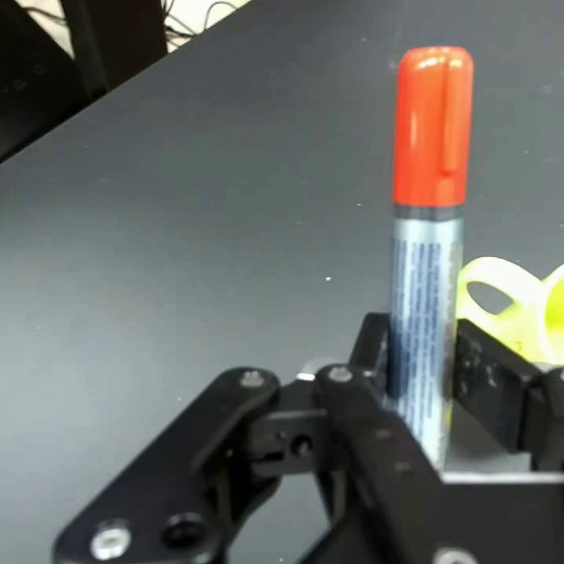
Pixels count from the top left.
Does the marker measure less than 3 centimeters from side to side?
Yes
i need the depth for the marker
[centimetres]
Approximately 13.5 centimeters
